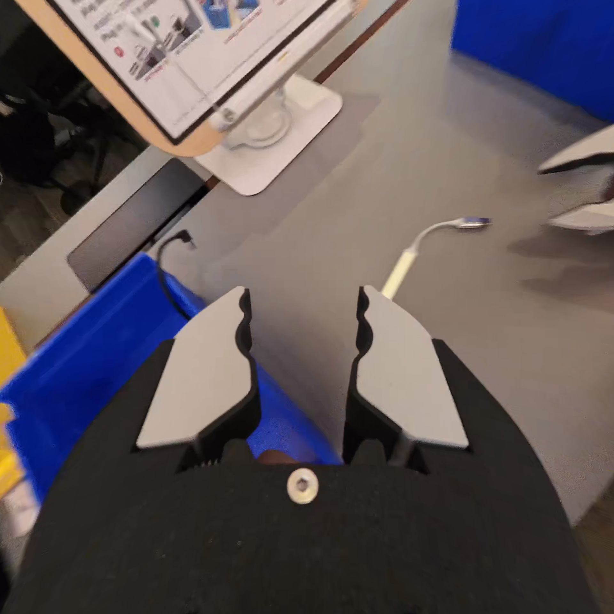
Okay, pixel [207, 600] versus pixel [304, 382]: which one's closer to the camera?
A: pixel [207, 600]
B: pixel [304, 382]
A: pixel [207, 600]
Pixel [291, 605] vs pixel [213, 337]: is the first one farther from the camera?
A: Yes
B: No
B: No
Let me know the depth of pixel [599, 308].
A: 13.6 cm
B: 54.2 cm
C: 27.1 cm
C: 27.1 cm
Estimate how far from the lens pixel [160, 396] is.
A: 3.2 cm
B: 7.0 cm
B: 7.0 cm
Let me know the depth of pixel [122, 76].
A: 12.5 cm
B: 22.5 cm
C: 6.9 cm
B: 22.5 cm
